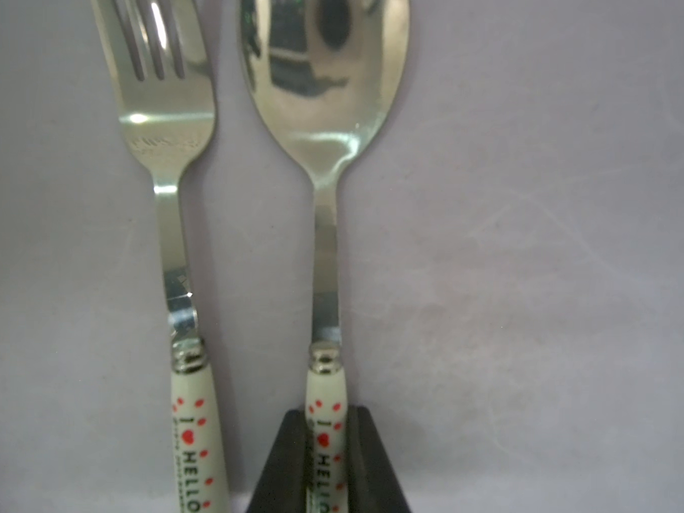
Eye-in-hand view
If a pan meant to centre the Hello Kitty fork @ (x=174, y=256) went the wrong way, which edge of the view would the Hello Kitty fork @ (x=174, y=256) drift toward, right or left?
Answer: Left.
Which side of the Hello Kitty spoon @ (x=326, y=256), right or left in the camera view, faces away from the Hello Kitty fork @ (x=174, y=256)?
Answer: Right.
